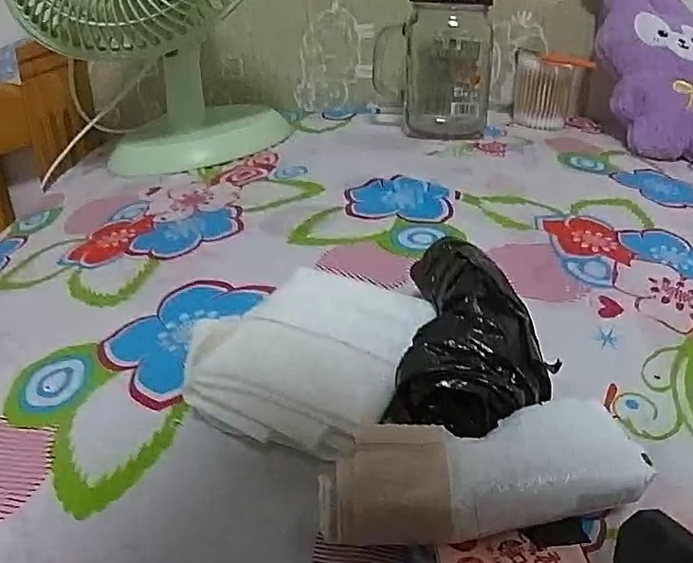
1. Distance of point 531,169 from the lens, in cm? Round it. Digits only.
44
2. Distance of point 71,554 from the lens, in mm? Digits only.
157
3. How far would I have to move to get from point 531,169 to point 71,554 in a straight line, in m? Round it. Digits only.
0.41
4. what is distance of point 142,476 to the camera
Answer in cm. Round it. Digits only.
18
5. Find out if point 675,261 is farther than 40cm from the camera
No.
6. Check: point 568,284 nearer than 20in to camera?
Yes.
